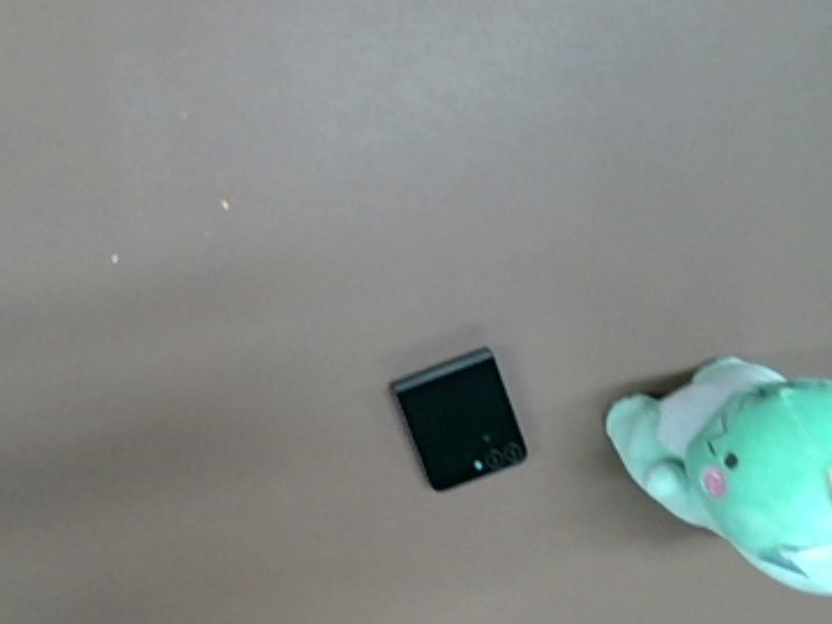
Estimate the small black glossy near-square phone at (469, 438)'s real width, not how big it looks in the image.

To fit around the small black glossy near-square phone at (469, 438), the fingers should spread 7.2 centimeters.

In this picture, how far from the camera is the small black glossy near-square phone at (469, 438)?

The small black glossy near-square phone at (469, 438) has a depth from the camera of 61.5 centimeters.

